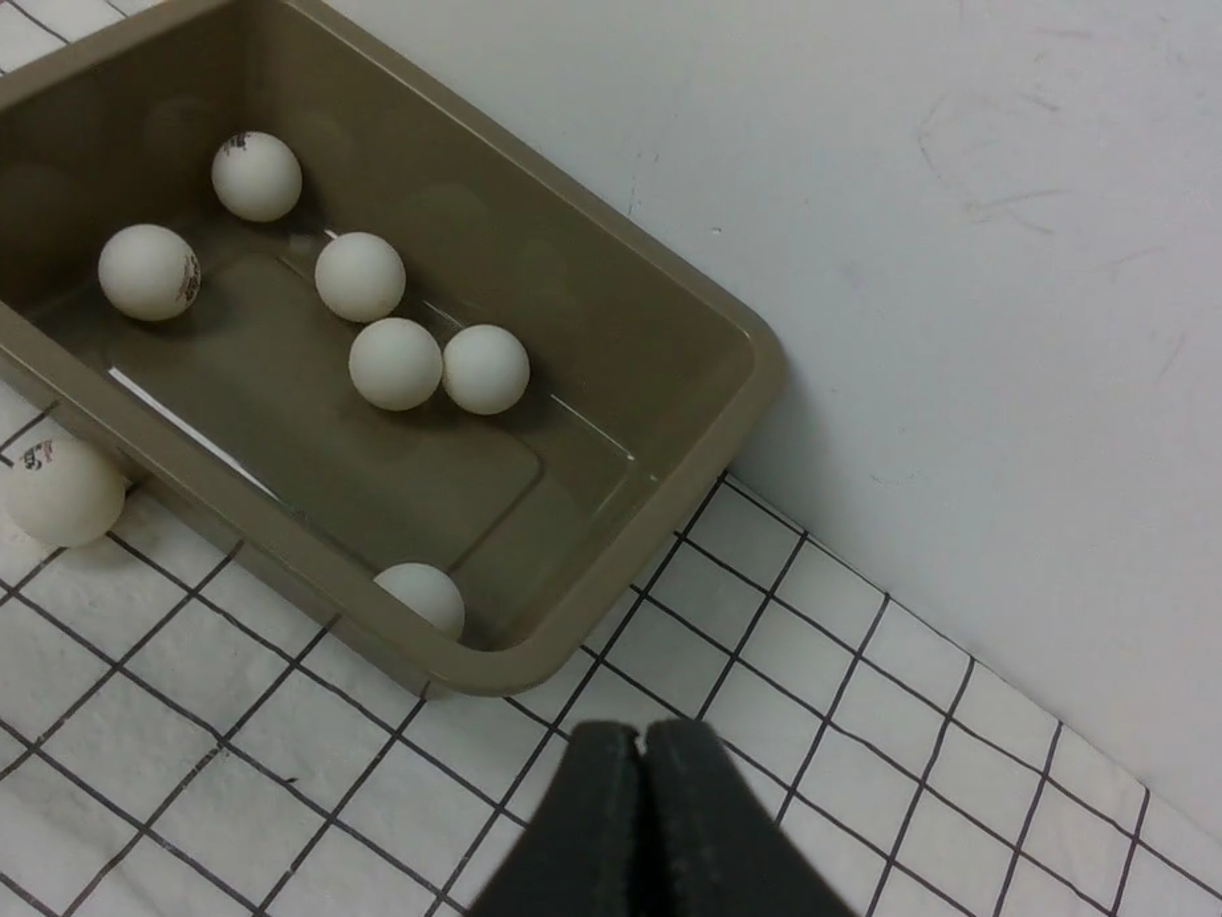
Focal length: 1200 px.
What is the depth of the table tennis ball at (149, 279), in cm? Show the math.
Actual span ≈ 4.0 cm
Edges: (149, 224), (149, 320)
Span in the image = 320 − 224 = 96 px
Distance from the camera = focal length × actual span / span in the image = 1200 × 4.0 / 96 = 50.0 cm
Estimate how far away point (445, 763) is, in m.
0.455
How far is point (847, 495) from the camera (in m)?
0.551
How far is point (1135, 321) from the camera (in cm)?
42.7
